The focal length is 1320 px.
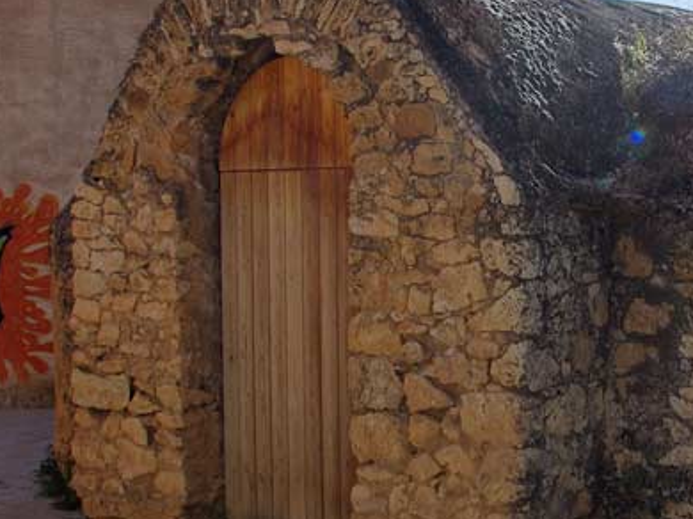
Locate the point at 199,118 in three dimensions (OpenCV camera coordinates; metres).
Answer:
(-0.83, -0.81, 7.84)

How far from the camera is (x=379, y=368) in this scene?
22.3ft

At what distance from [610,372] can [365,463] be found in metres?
1.40

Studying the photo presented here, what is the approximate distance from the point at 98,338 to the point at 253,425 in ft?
3.66

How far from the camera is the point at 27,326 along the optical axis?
14426 mm

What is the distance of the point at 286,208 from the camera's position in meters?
7.67

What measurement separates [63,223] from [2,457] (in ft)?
11.4

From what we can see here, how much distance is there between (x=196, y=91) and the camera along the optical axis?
7.78m

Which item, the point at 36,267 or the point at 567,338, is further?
the point at 36,267

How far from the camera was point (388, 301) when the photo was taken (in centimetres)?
678

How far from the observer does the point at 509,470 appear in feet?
20.8

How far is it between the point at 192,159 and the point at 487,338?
234cm

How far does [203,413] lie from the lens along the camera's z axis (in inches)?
311

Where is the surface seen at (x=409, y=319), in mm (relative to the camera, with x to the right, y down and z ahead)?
(320, 301, 6698)

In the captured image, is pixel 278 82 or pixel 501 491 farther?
pixel 278 82

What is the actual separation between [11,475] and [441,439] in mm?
5509

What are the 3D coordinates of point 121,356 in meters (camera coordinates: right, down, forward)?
(-1.32, 0.58, 8.09)

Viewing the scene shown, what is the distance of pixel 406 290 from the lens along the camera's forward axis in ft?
22.0

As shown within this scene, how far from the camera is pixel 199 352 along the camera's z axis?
311 inches

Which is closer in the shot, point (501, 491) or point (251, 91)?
point (501, 491)

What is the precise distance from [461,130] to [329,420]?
6.28ft

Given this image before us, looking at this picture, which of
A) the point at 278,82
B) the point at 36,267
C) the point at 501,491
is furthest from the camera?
the point at 36,267

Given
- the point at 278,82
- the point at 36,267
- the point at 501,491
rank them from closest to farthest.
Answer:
the point at 501,491 < the point at 278,82 < the point at 36,267
